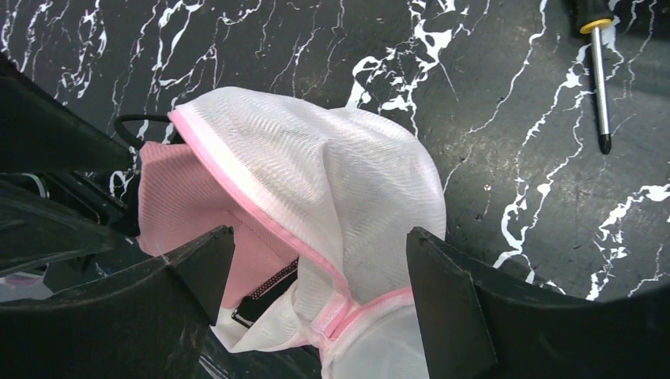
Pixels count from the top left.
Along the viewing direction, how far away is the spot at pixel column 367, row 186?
About 17.5 centimeters from the camera.
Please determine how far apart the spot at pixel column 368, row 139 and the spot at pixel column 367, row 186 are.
About 2.4 centimeters.
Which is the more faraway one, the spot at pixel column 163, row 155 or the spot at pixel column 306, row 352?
The spot at pixel column 306, row 352 is more distant.
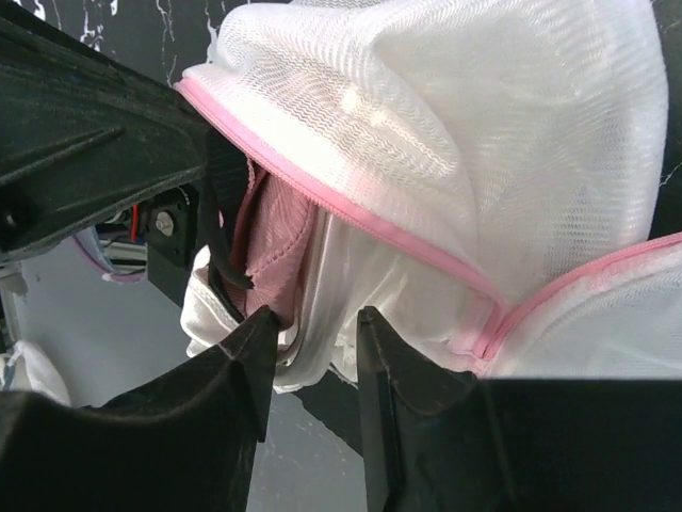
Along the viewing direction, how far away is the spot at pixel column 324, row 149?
About 12.3 centimeters from the camera.
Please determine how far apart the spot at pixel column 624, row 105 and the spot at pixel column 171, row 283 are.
About 34.4 centimeters.
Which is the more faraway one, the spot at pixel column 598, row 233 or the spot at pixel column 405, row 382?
The spot at pixel column 598, row 233 is more distant.
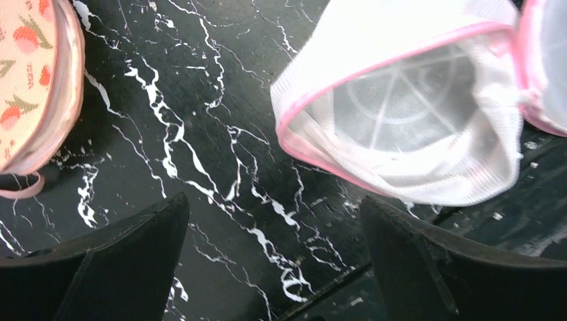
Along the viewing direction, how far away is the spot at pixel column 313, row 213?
About 27.0 centimeters from the camera.
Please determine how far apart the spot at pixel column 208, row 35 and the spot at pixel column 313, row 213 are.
About 18.7 centimeters.
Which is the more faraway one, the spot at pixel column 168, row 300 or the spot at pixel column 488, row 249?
The spot at pixel column 168, row 300 is more distant.
